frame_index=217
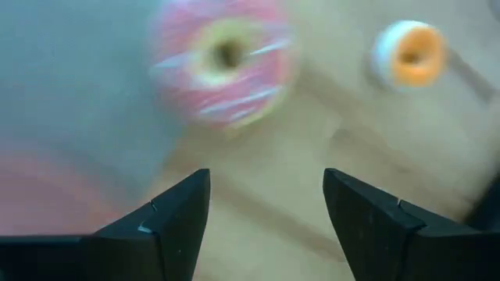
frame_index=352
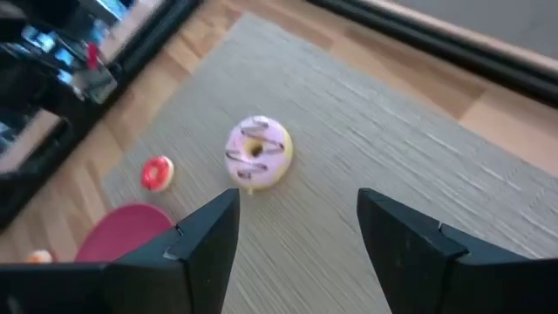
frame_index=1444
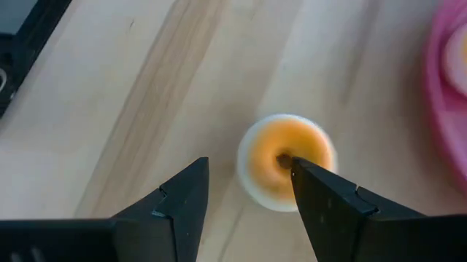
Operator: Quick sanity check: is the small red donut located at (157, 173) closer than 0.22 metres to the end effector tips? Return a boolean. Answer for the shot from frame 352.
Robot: false
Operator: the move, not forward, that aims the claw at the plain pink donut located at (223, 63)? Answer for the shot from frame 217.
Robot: left: 0.027 metres, up: 0.043 metres
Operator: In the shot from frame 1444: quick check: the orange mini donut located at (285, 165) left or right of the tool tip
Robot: right
